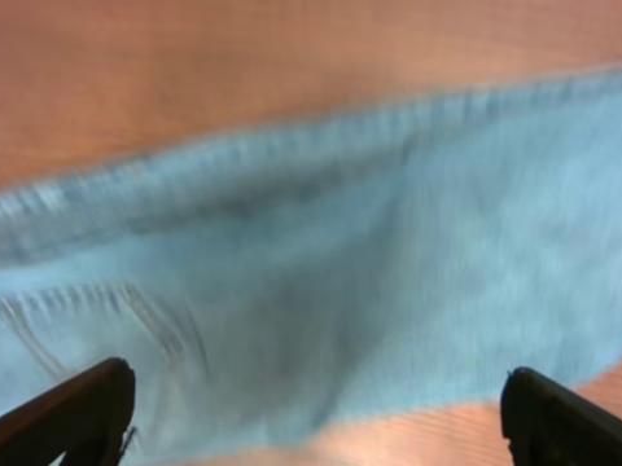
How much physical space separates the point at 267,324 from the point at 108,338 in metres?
0.110

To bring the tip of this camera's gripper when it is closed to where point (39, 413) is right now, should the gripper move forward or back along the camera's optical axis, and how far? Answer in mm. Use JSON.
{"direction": "back", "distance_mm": 28}

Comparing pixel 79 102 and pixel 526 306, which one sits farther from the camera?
pixel 79 102

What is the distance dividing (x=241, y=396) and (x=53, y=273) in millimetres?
156

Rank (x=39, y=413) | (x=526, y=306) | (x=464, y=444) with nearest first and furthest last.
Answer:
1. (x=39, y=413)
2. (x=526, y=306)
3. (x=464, y=444)

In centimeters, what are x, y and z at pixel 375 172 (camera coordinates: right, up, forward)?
(4.4, 4.1, 28.6)

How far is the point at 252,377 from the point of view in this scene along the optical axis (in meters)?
0.293

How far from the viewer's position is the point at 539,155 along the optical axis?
273mm

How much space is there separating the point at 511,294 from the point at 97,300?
0.925 feet

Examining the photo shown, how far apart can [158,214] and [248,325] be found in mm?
102

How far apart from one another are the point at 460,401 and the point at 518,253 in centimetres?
11.1

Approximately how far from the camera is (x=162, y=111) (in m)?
0.305

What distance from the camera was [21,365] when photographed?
0.933 ft

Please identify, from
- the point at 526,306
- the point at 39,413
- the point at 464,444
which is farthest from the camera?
the point at 464,444

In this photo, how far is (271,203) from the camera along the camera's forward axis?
0.295 metres

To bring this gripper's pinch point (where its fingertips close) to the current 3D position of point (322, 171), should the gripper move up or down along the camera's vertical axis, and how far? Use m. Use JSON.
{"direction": "up", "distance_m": 0.076}

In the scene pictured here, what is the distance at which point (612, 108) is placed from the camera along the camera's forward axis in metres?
0.272

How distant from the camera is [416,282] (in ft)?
0.938

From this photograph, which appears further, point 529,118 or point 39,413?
point 529,118

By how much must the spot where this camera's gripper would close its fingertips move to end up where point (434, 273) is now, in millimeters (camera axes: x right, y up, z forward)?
(83, 6, 189)

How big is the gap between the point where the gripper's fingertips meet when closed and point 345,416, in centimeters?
22.1

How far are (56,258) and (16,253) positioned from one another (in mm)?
30

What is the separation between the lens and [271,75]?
29.4 cm

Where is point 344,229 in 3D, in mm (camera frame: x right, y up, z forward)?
(23, 2, 291)

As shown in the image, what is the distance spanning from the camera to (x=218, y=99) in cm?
30.0

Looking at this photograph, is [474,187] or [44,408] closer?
[44,408]

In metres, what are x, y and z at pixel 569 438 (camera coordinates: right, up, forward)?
(0.044, -0.035, 0.070)
